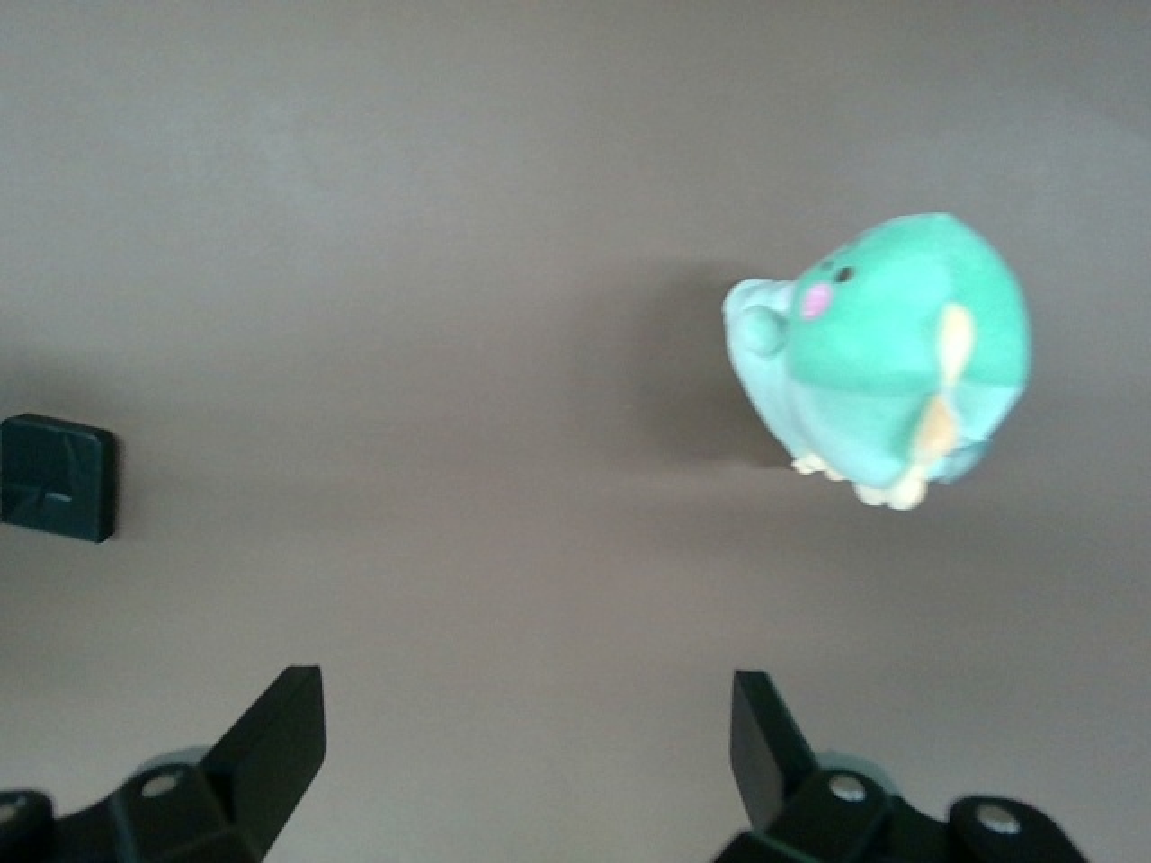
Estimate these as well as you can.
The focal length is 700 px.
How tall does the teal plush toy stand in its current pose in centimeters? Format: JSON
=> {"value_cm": 18.2}
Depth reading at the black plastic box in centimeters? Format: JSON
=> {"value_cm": 49.3}
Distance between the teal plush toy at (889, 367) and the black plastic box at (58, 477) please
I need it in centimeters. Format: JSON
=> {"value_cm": 54.6}
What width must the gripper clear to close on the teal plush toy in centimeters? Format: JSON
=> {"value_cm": 11.2}
